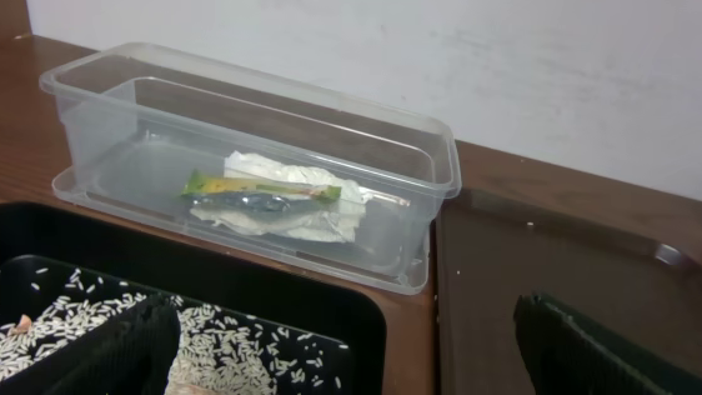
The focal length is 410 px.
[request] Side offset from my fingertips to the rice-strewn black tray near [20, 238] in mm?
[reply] left by 225 millimeters
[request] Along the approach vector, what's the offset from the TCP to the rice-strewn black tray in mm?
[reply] 158 millimeters
